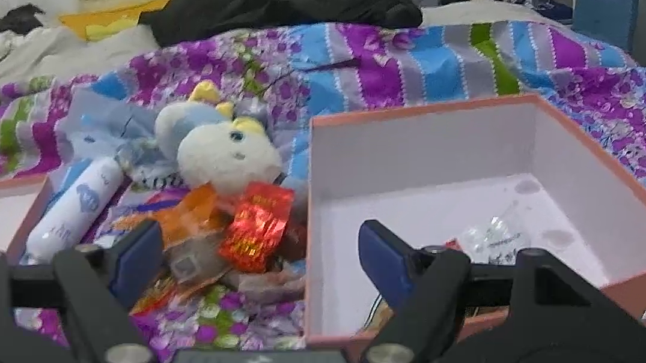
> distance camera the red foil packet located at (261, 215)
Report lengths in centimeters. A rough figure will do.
About 47 centimeters.
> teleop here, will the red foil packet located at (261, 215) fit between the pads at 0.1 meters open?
Yes.
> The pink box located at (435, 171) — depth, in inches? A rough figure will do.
22 inches, roughly.
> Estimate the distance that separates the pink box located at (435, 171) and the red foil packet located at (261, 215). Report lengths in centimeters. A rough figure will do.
I get 25 centimeters.
